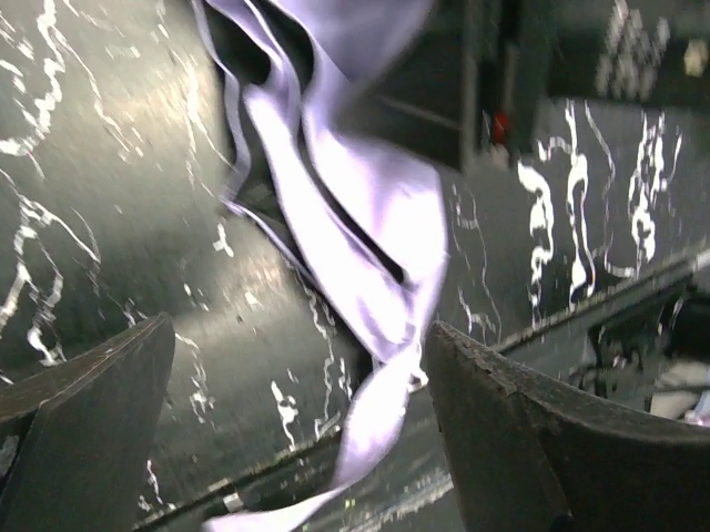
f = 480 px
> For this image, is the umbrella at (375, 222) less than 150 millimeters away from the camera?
no
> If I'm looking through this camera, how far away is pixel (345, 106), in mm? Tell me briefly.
I'd say 238 millimeters.
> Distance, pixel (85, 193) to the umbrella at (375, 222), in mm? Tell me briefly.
Somewhere around 147 millimeters.
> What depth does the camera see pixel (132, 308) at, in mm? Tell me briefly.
It's 231 millimeters away.
